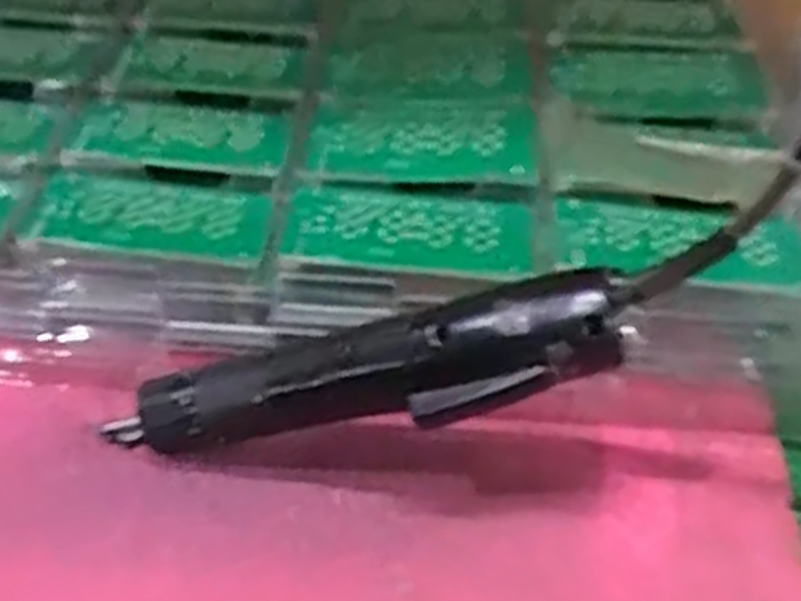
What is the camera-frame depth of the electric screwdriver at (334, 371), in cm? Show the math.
Edge pixels: (103, 439), (622, 300)
Real size across the view ≈ 21.1 cm
Size in pixels = √((622 - 103)² + (439 - 300)²) = 537 px
Focal length ≈ 1040 px
Distance from the camera = focal length × real size / size in pixels = 1040 × 21.1 / 537 = 40.9 cm
